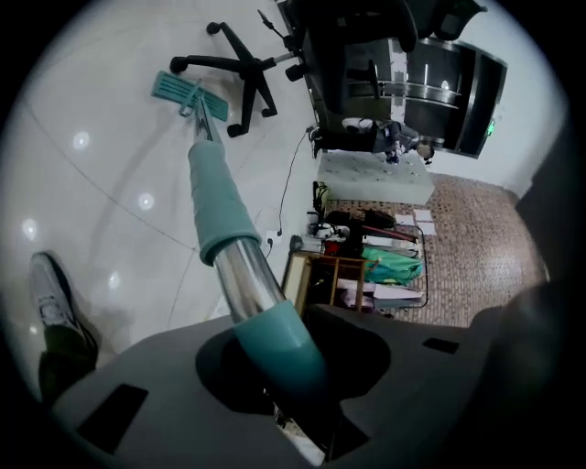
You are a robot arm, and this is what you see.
The range from the camera to the spot at (276,225) is 1.08 m.
The depth of the spot at (275,253) is 1.07 m.
The spot at (413,161) has a depth from the camera of 1.93 m.
